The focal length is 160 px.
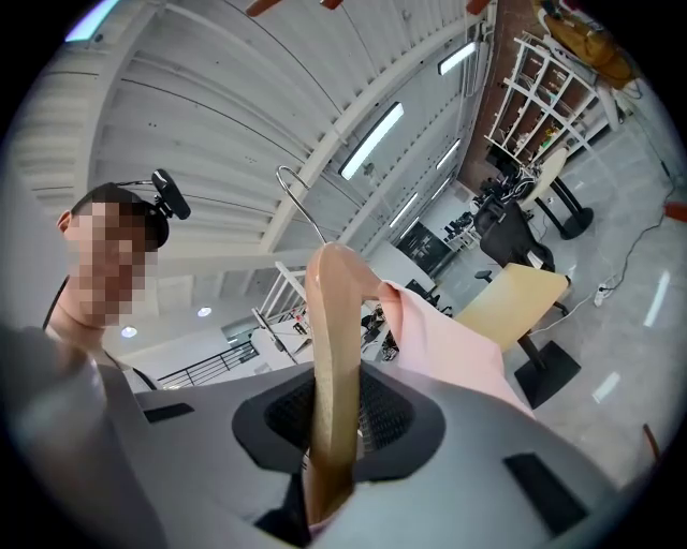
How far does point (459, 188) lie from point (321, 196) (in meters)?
5.016

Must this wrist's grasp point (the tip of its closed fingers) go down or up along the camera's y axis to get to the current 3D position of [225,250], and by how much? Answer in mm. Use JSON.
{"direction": "up", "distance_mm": 392}

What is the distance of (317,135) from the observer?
1436 mm

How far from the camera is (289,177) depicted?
1661 millimetres

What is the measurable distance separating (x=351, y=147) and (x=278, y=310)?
2.268m

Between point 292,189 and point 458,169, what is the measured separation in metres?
5.803

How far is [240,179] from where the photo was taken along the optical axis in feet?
4.242

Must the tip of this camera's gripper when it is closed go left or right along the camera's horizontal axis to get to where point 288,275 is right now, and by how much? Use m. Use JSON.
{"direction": "left", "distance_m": 0.407}

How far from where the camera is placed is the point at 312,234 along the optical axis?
9.315ft

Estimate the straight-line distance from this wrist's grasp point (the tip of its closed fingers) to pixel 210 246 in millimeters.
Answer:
2033

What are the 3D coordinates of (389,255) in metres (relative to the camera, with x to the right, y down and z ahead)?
(1.607, -0.848, 5.451)

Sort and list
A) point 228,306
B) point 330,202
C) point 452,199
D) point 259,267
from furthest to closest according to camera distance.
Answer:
1. point 228,306
2. point 452,199
3. point 330,202
4. point 259,267

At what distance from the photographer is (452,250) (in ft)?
15.838

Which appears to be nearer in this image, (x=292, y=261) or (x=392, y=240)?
(x=292, y=261)

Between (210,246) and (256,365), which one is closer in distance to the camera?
(210,246)

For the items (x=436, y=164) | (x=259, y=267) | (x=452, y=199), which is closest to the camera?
(x=259, y=267)

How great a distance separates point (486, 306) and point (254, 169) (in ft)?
7.497

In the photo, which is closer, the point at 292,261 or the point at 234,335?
the point at 292,261

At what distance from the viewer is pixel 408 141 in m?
2.504

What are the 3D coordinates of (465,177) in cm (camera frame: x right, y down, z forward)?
(417.5, -350.6, 420.8)

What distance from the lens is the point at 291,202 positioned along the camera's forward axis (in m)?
1.787

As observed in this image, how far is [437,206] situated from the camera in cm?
471.9

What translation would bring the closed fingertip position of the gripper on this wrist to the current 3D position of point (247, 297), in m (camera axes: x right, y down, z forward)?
(-3.819, 0.641, 5.899)

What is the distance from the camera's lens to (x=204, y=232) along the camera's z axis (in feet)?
4.563

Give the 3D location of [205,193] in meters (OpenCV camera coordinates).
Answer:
(-1.262, -0.803, 1.132)

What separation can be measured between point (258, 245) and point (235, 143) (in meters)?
1.299

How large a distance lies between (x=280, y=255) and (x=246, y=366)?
498.9 centimetres
